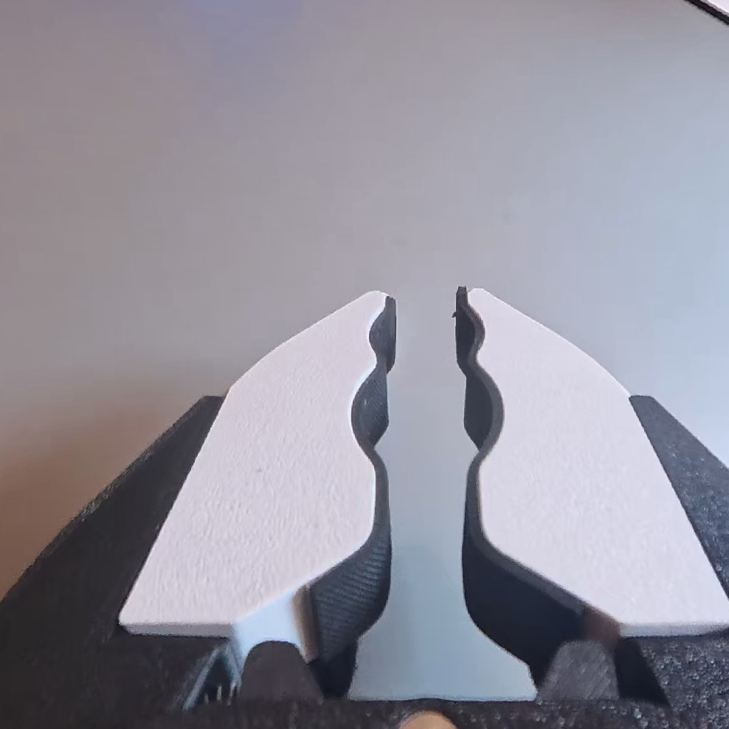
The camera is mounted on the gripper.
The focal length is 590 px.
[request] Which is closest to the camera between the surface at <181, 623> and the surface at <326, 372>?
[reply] The surface at <181, 623>.
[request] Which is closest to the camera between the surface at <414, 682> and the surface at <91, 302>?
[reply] The surface at <414, 682>.
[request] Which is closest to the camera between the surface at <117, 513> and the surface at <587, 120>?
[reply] The surface at <117, 513>.
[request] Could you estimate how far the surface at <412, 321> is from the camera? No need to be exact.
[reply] 20 cm.
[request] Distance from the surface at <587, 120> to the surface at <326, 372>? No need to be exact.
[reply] 20 cm.
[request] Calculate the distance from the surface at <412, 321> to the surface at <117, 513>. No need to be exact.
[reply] 13 cm.
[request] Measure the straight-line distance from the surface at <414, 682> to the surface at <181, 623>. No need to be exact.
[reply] 11 cm.
